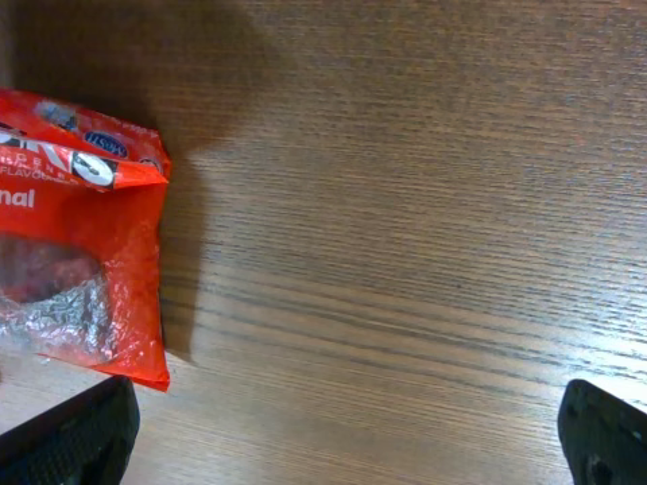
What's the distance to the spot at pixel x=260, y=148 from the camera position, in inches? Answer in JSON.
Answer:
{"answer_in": 6.5}
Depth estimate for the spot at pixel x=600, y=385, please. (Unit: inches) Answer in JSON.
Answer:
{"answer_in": 6.3}
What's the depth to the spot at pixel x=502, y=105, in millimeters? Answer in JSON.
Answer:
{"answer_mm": 134}
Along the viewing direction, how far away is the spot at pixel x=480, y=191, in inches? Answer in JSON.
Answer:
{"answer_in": 5.8}
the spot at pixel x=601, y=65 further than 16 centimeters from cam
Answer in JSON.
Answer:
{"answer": false}
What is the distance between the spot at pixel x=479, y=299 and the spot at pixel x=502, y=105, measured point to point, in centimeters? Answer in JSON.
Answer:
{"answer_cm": 7.0}
